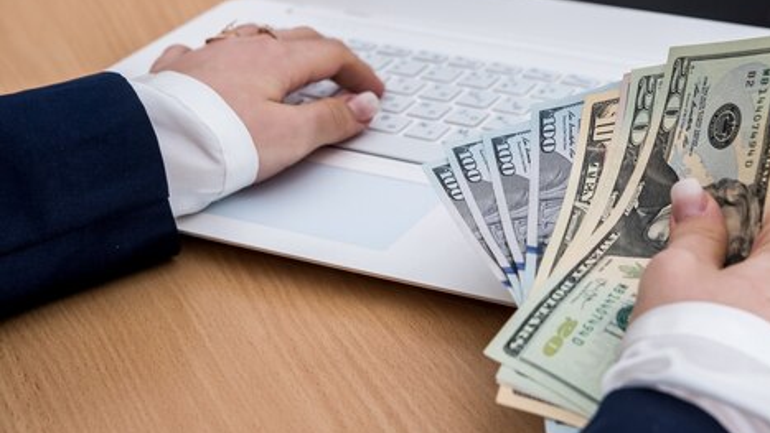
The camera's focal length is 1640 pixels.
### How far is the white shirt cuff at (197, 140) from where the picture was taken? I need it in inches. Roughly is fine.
Around 28 in.

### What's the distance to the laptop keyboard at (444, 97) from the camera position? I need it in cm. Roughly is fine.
Roughly 78 cm.

